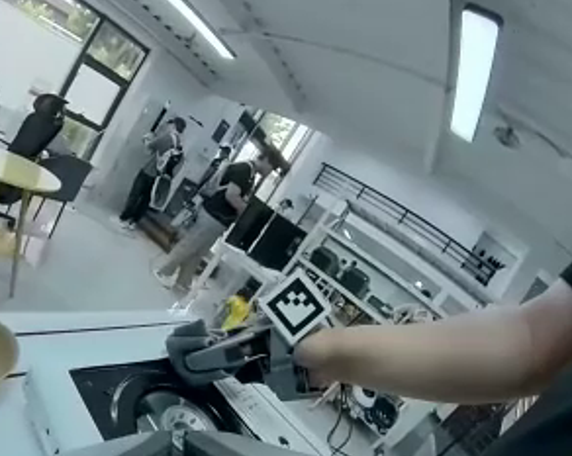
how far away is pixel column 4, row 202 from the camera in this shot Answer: About 1502 mm
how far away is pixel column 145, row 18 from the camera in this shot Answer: About 3747 mm
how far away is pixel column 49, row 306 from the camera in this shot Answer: About 1417 mm
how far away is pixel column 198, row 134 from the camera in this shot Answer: About 5455 mm
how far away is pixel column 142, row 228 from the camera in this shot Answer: About 4336 mm
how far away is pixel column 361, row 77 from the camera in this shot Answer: About 3346 mm
